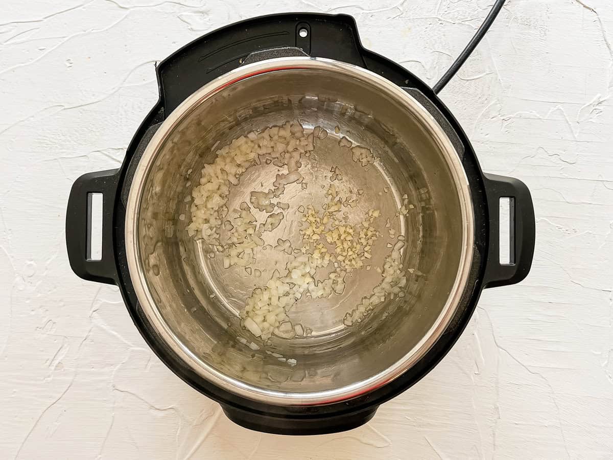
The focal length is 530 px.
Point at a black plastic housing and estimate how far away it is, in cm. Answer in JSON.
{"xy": [224, 61], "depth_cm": 36.3}
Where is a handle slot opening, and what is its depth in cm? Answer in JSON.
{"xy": [94, 226], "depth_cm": 44.0}
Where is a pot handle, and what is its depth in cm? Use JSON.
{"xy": [515, 230], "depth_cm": 35.8}
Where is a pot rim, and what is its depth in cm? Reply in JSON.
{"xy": [242, 385], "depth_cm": 33.9}
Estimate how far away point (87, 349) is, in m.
0.45
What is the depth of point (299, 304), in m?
0.46
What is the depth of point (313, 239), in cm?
45.9
